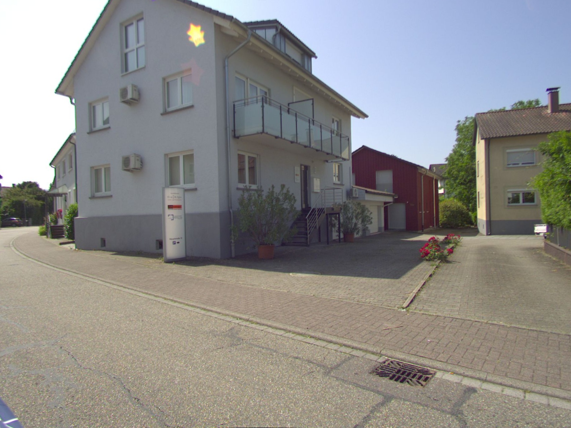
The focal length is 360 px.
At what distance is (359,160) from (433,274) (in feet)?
80.7

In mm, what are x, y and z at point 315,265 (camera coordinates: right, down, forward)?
(877, 1459, 10553)

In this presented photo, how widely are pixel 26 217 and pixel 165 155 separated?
71.5 metres

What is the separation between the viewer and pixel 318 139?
50.4 ft

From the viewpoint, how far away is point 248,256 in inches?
485

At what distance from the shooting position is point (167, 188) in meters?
12.7

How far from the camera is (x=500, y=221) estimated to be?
26906 millimetres

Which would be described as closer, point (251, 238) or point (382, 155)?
point (251, 238)

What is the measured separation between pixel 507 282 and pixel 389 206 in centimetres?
2147

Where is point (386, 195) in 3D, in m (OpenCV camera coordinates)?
(7.37, -1.30, 26.69)

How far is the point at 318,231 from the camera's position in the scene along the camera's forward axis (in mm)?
18072

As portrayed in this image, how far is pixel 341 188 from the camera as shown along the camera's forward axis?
21.1 metres

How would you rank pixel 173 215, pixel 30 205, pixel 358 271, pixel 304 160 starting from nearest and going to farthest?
pixel 358 271 → pixel 173 215 → pixel 304 160 → pixel 30 205

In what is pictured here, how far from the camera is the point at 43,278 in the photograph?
375 inches

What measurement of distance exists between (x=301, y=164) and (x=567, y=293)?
11.4 meters

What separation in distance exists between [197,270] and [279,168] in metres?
6.45

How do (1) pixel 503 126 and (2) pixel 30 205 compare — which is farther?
(2) pixel 30 205

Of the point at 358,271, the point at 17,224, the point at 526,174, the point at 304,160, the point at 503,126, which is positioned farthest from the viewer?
the point at 17,224

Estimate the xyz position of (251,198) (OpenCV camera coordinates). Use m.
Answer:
(-1.03, -0.46, 10.73)

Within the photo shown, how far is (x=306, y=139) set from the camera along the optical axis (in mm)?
14142

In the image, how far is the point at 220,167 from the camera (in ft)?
37.7

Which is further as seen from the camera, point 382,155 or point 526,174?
point 382,155

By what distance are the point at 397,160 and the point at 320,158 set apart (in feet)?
48.4
